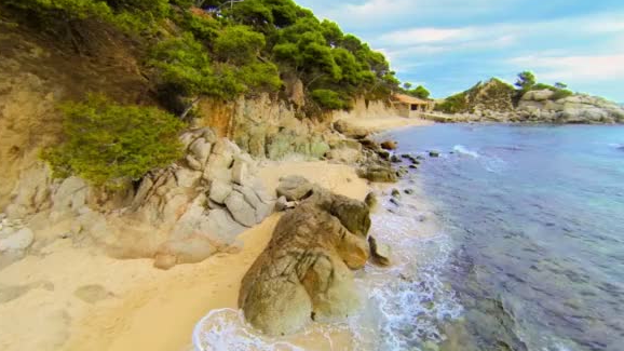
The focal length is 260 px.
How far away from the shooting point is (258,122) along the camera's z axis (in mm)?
15401

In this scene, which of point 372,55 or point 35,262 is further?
point 372,55

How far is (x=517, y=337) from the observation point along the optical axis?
5.00 m

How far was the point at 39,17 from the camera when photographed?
780 centimetres

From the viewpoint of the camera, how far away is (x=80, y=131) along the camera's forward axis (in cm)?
626

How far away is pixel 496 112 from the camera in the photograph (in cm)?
6313

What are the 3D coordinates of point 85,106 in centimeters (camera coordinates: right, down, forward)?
(-532, -163, 602)

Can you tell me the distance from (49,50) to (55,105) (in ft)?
6.46

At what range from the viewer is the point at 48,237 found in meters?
6.44

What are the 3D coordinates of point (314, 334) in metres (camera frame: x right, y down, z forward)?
(0.05, 2.99, 4.86)

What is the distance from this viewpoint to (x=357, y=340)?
15.9 feet

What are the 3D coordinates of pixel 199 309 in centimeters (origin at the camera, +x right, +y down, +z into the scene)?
(-231, 274, 528)

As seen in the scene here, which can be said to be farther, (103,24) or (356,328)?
(103,24)

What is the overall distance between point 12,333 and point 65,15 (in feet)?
27.7

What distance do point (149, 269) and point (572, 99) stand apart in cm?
8112

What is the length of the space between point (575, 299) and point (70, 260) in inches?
463

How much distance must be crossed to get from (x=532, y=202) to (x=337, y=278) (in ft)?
36.1

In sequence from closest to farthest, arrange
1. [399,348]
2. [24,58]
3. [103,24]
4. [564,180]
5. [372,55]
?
[399,348] < [24,58] < [103,24] < [564,180] < [372,55]

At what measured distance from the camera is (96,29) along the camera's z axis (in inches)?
367

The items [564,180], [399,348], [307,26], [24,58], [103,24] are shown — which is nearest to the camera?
[399,348]

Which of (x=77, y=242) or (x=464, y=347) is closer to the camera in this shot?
(x=464, y=347)

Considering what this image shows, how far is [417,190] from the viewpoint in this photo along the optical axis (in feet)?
43.0

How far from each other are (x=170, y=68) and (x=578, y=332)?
41.1ft
